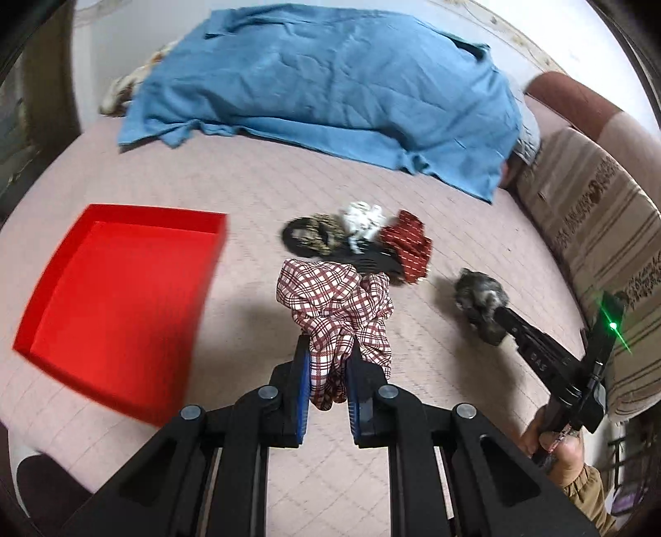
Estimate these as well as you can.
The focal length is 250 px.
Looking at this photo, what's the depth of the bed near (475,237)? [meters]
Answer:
It's 0.41 meters away.
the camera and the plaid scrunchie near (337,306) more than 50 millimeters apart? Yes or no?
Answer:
Yes.
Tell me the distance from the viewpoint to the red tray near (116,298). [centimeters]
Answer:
About 21 centimeters from the camera.
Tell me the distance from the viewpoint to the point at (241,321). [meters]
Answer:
The point at (241,321) sits about 0.24 meters away.
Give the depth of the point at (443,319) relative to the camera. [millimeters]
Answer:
I'd say 295 millimeters.
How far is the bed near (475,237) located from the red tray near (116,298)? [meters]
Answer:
It's about 0.56 meters.
